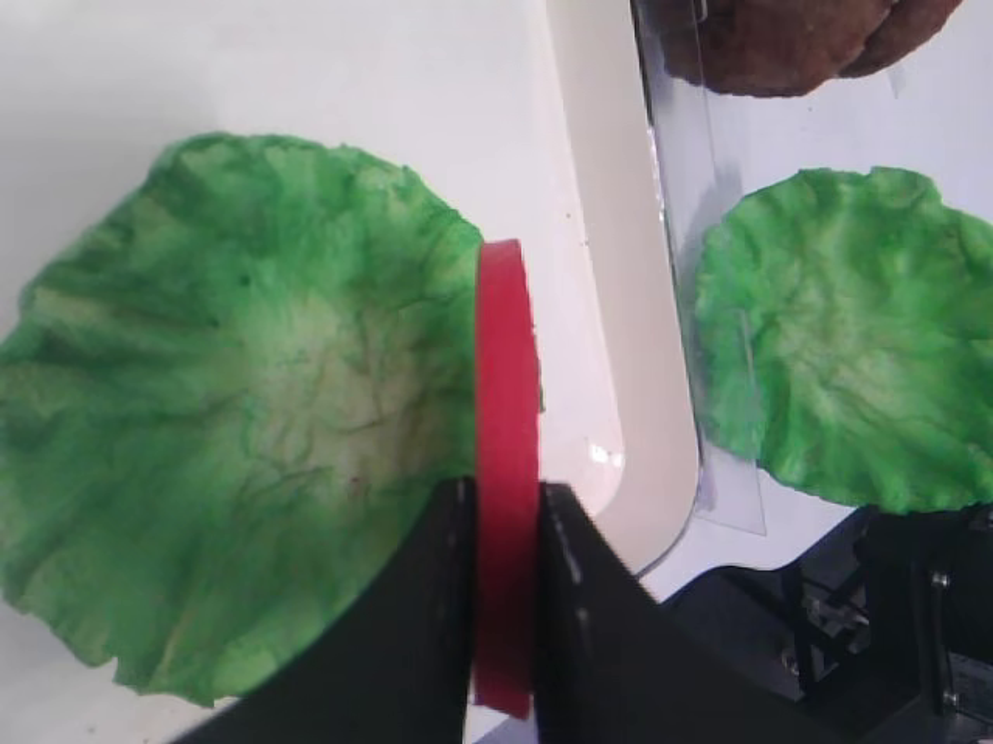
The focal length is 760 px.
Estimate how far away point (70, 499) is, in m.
0.135
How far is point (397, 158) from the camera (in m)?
0.193
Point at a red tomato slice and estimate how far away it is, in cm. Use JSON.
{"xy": [505, 357], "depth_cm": 10.6}
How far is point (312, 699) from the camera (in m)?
0.064
